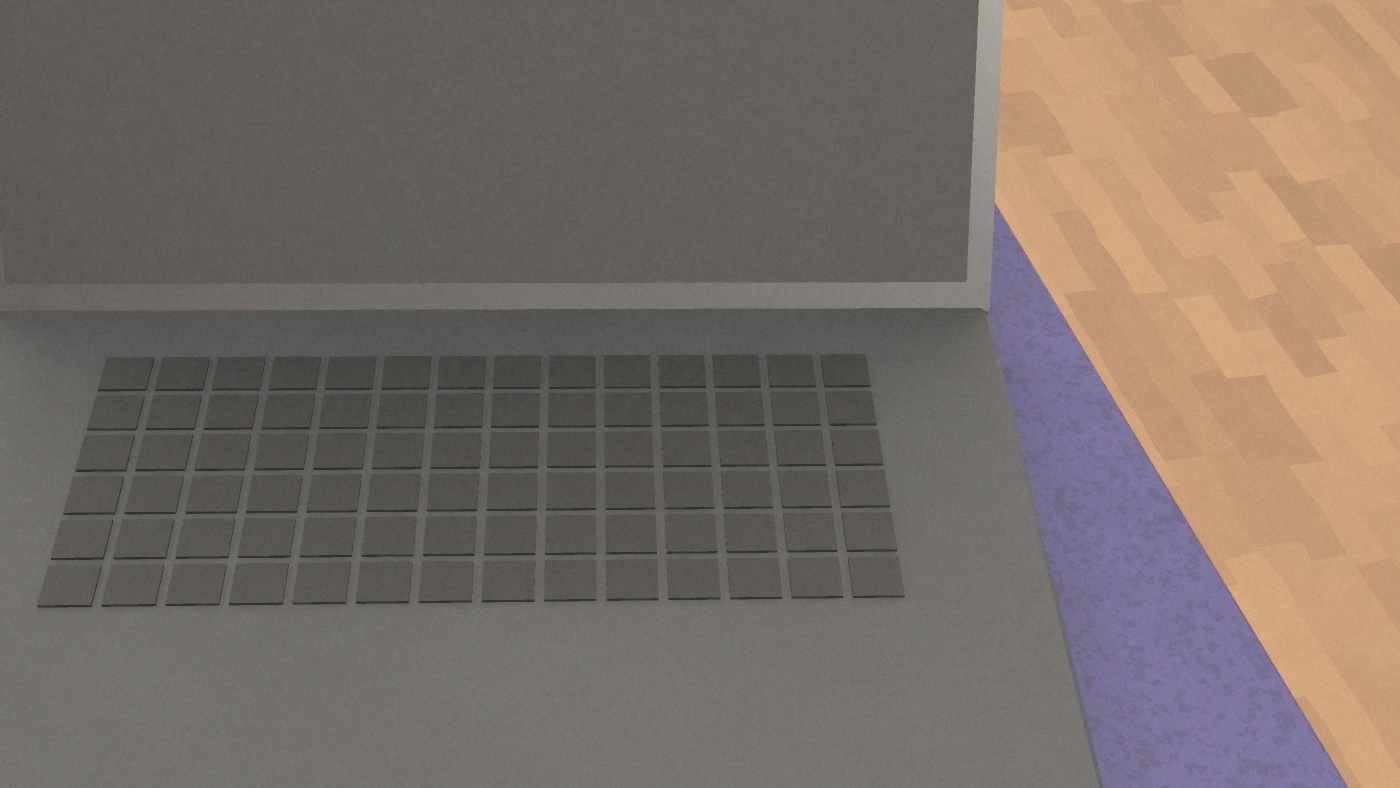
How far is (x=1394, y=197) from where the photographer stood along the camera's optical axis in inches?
88.05

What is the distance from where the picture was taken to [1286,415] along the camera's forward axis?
6.393 feet

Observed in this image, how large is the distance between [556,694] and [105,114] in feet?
0.871

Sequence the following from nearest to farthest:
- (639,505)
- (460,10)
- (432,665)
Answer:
(432,665)
(639,505)
(460,10)

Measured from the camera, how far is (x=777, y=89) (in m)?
0.649

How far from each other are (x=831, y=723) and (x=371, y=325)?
22.9 cm

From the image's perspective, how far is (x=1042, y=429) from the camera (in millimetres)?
644

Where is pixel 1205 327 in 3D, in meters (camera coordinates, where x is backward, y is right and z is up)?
(-2.048, 0.561, 0.074)

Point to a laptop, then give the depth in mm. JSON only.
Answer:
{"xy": [513, 401], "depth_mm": 627}

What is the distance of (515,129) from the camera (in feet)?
2.123

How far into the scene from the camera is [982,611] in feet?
1.861

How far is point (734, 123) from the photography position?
2.135 feet

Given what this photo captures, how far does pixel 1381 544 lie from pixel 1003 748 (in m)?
1.415

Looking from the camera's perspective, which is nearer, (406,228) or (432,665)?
(432,665)

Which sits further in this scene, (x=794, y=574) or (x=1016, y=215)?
(x=1016, y=215)

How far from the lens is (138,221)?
2.124ft

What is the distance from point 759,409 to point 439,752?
17.1 centimetres

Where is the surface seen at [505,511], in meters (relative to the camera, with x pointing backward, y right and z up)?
(-0.591, -0.062, -0.038)
